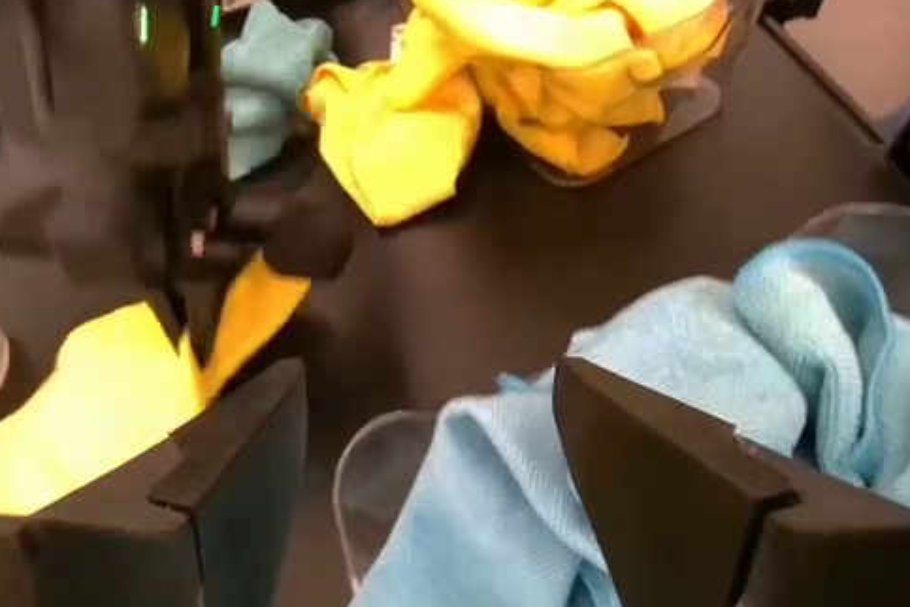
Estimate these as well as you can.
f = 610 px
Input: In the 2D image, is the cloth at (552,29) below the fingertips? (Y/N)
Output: N.
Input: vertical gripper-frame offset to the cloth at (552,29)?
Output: Viewed through the wrist-mounted camera, the cloth at (552,29) is displaced vertically from the gripper's boresight by 0.077 metres up.
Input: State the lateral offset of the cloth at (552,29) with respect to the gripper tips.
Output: To be in line with the cloth at (552,29), the fingertips should slide 0.087 metres to the right.
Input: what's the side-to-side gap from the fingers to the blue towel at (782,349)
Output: Taken left-right from the claw, the blue towel at (782,349) is located 0.112 metres to the right.
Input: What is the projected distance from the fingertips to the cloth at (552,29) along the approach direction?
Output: The approach-axis offset between the TCP and the cloth at (552,29) is 0.271 metres.
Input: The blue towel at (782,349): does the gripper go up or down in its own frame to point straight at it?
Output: In the end effector's frame, the vertical direction toward the blue towel at (782,349) is down.
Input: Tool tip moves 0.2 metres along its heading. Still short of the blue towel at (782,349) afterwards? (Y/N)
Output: N.
